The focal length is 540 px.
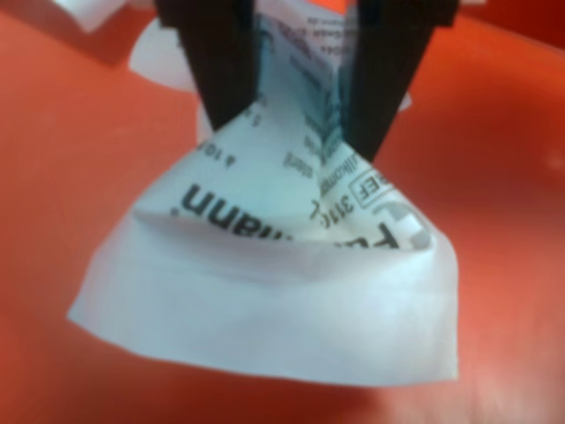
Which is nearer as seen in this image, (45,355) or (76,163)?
(45,355)

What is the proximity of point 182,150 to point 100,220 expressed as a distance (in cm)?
3.1

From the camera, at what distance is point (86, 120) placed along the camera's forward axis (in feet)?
0.556

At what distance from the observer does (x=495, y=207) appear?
14.1 cm

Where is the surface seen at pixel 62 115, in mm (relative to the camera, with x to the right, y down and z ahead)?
(-70, -29, 171)

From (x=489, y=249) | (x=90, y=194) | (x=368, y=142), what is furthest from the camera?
(x=90, y=194)

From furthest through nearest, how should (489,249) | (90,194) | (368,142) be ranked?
(90,194)
(489,249)
(368,142)

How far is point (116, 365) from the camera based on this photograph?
0.443ft

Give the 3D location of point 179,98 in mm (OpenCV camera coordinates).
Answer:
(-32, -34, 169)

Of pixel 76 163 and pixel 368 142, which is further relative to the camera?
pixel 76 163

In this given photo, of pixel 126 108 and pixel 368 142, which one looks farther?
pixel 126 108

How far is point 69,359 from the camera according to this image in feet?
0.450

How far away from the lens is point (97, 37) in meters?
0.184

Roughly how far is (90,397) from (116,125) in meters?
0.079

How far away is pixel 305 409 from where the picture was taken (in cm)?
12.5

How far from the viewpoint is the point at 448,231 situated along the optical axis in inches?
5.48

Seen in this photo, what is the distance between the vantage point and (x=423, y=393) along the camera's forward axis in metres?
0.124

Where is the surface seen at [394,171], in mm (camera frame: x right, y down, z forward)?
(31, -10, 149)

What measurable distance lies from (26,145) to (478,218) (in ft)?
0.442

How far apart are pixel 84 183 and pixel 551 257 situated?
0.128 meters

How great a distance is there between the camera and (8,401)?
134mm

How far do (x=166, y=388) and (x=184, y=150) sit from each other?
0.067m

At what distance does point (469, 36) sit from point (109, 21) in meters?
0.119
